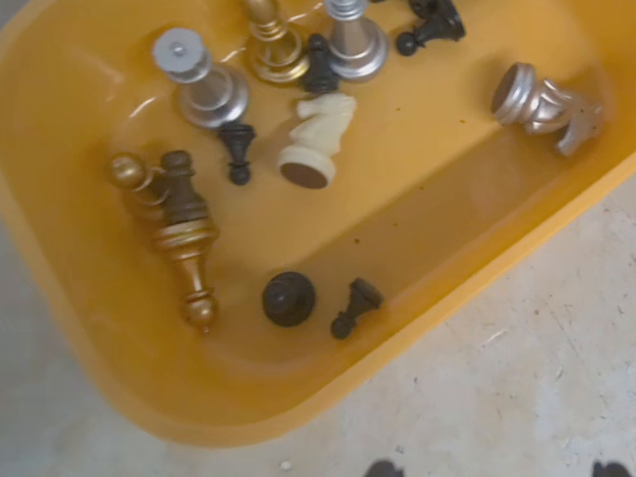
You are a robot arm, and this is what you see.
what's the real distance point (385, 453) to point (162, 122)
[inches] 6.4 inches
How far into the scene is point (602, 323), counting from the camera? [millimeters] 230 millimeters
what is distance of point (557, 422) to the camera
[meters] 0.228 meters
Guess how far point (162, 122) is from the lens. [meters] 0.264 meters
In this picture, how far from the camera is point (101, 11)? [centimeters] 21.8 centimeters
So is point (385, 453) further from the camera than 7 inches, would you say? yes
